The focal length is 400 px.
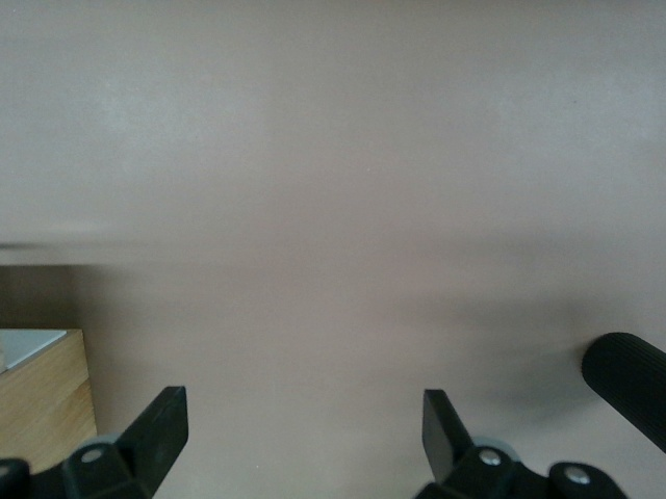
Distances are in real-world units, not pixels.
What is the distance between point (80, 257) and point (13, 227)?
0.092 metres

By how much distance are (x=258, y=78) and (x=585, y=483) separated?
1.588ft

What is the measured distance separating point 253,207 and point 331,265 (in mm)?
124

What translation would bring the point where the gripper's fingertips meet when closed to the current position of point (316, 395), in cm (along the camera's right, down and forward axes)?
(-1.6, 14.4, 40.4)

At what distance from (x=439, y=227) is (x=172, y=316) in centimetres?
37.4

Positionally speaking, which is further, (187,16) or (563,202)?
(563,202)

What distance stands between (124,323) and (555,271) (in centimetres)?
58.2

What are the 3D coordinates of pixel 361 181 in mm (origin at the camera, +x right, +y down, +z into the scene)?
(32, -87, 500)

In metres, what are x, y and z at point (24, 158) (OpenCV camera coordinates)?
(-0.388, -0.116, 0.497)

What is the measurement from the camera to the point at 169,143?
19.33 inches

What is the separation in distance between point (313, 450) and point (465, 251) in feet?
1.188

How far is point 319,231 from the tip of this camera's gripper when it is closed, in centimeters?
36.1

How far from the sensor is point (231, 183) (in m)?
0.501

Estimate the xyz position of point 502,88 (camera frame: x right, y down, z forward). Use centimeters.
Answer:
(19.8, -19.3, 47.6)

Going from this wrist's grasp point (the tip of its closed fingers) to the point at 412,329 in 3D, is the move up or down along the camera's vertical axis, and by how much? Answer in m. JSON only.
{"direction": "down", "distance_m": 0.046}

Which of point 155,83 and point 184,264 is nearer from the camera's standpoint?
point 155,83

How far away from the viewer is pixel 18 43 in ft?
1.534

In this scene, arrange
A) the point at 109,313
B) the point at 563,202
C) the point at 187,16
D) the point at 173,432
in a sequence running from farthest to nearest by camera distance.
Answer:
the point at 109,313 → the point at 563,202 → the point at 187,16 → the point at 173,432

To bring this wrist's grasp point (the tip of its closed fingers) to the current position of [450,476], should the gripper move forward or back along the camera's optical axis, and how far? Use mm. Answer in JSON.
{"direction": "back", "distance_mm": 63}

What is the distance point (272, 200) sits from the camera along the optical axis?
0.505 m

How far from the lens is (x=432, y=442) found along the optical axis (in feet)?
0.440

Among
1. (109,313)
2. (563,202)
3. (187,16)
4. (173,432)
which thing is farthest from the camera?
(109,313)

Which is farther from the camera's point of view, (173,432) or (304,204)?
(304,204)

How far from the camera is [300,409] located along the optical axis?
57.3 centimetres

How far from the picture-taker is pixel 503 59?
1.538ft

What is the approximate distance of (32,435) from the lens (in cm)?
46.6

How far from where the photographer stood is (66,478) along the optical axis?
99mm
